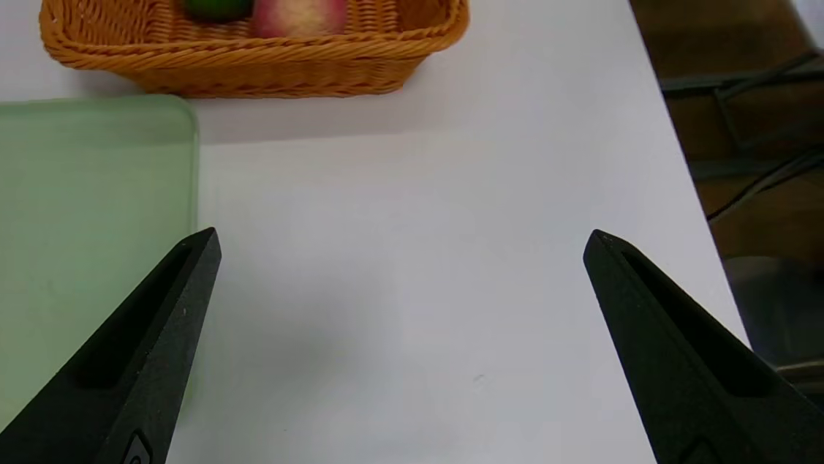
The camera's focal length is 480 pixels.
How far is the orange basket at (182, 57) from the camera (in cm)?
32.7
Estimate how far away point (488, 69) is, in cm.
44.4
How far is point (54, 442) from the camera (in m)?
0.07
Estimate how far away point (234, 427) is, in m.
0.32
